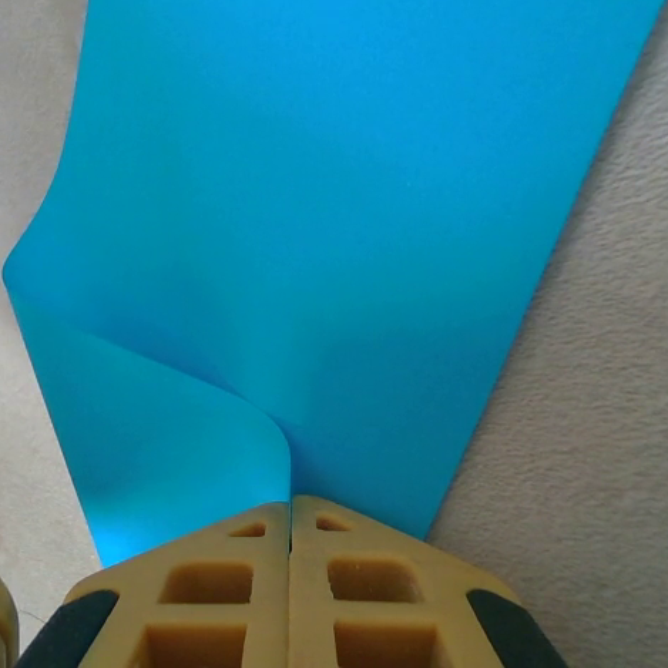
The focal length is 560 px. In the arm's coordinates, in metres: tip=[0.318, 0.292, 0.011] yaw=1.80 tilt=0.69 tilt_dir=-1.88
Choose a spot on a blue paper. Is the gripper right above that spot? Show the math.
Blue paper: pixel (272, 272)
Going straight down, the gripper lands at: (300, 520)
Error right in the image ≈ -0.004 m
Error up in the image ≈ 0.042 m
Image right, in the arm's axes = (cos(yaw), sin(yaw)) = (cos(1.80), sin(1.80)) = (-0.227, 0.974)
Image up, in the arm's axes = (-sin(yaw), cos(yaw)) = (-0.974, -0.227)
Move = error right × image right + error up × image up = -0.004 × (-0.227, 0.974) + 0.042 × (-0.974, -0.227) = (-0.040, -0.013) m
New position = tip + move = (0.318, 0.292) + (-0.040, -0.013) = (0.278, 0.279) m
Length of the move = √((-0.040)² + (-0.013)²) = 0.042 m
Lined up (within 0.02 m)? 0.042 ≥ 0.02, so no
